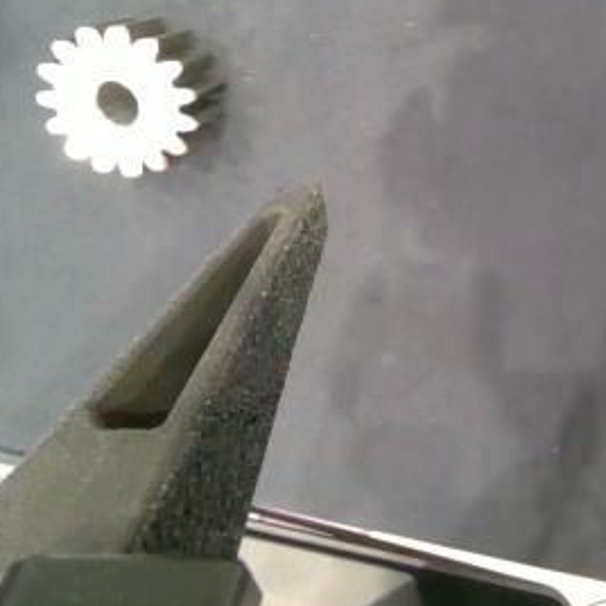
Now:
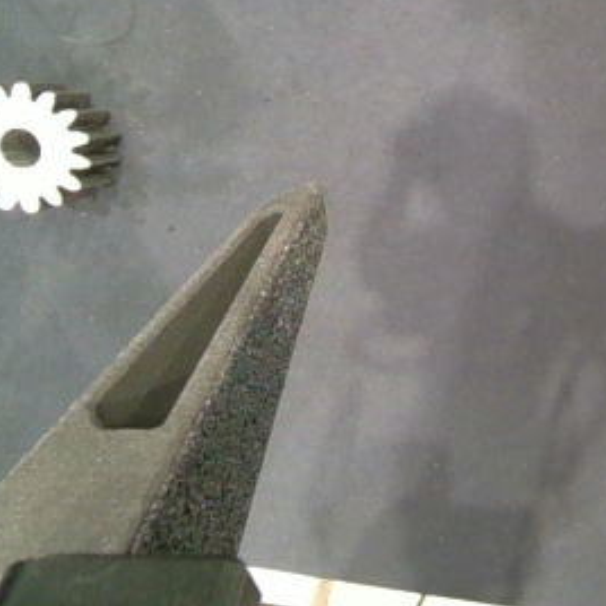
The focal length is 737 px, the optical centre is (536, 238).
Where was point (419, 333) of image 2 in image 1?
[551, 317]
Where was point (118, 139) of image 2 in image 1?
[223, 86]
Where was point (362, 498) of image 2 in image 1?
[476, 476]
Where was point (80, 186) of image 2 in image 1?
[185, 149]
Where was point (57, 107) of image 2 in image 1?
[160, 57]
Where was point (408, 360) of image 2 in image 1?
[536, 345]
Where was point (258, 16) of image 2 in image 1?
out of view
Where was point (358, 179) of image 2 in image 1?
[496, 146]
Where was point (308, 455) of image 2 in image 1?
[422, 432]
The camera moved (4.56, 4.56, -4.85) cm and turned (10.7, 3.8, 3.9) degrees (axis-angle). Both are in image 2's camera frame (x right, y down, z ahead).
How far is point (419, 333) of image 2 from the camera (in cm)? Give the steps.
In image 1: (551, 317)
Lens distortion: small
Without the rotation = (551, 317) rotated by (-10.7, -3.8, -3.9) degrees = (512, 461)
Disparity in y = 461 - 333 = 128 px
Pixels from centre = 461 - 238 = 223 px
Depth = (focal length * move down - pixels from centre * move ahead) / disparity = (737 * 4.56 - 223 * (-4.85)) / 128 = (3360.72 - (-1081.55)) / 128 = 4442.27 / 128 = 34.7 cm
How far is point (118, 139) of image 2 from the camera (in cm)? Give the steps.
In image 1: (223, 86)
Lens distortion: small
Without the rotation = (223, 86) rotated by (-10.7, -3.8, -3.9) degrees = (165, 247)
Disparity in y = 247 - 139 = 108 px
Pixels from centre = 247 - 238 = 9 px
Depth = (focal length * move down - pixels from centre * move ahead) / disparity = (737 * 4.56 - 9 * (-4.85)) / 108 = (3360.72 - (-43.65)) / 108 = 3404.37 / 108 = 31.5 cm
